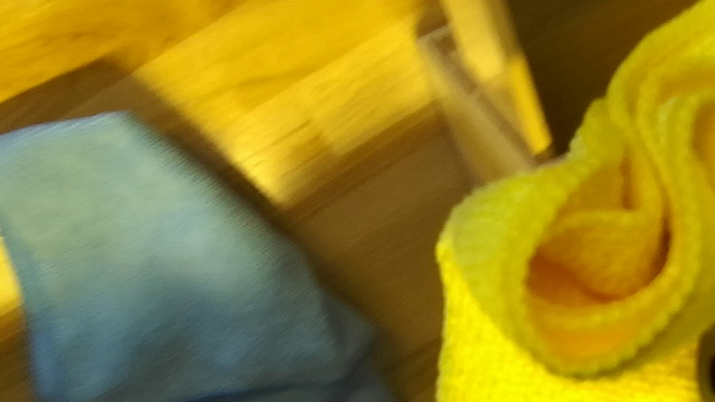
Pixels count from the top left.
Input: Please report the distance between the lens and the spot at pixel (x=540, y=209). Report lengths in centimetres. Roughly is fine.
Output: 13 cm
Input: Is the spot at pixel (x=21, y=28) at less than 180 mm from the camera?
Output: no
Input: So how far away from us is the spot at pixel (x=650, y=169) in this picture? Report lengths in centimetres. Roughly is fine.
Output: 13 cm
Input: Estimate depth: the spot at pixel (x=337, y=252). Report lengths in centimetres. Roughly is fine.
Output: 52 cm
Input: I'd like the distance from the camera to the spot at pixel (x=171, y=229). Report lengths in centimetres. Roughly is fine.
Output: 44 cm
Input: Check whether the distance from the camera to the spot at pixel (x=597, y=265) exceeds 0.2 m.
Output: no
